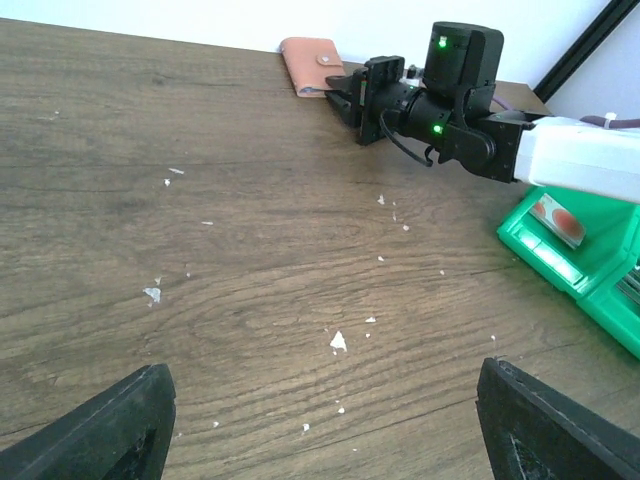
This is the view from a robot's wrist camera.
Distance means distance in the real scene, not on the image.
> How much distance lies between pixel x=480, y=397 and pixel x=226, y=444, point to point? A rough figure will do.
24 cm
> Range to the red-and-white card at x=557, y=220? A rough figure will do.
55 cm
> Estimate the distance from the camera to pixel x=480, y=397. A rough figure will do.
9 cm
